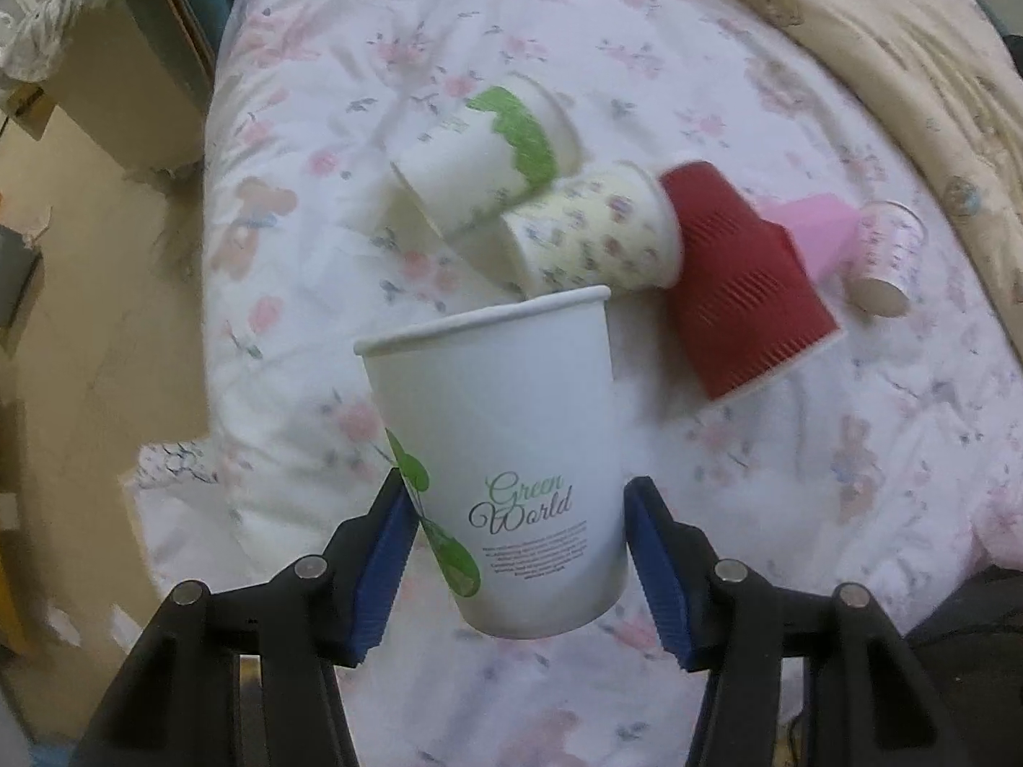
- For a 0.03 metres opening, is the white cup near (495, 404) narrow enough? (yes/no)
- no
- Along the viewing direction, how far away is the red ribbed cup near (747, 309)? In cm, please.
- about 18 centimetres
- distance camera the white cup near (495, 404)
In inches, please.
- about 3 inches
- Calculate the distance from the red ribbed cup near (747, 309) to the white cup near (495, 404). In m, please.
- about 0.15 metres
